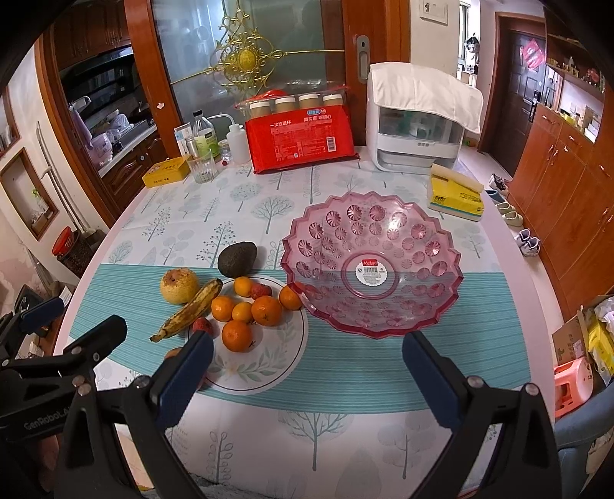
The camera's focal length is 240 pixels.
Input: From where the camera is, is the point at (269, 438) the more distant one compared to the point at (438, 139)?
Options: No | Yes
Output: No
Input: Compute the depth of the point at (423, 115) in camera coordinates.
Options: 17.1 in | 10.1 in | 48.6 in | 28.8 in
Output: 17.1 in
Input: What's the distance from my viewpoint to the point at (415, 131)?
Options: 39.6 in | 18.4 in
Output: 18.4 in
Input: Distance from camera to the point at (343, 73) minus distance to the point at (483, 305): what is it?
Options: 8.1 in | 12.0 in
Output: 8.1 in
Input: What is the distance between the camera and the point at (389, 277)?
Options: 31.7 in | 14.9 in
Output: 14.9 in
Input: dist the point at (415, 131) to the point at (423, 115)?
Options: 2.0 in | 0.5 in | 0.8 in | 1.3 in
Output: 2.0 in
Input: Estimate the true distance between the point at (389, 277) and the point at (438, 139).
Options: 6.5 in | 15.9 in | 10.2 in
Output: 15.9 in
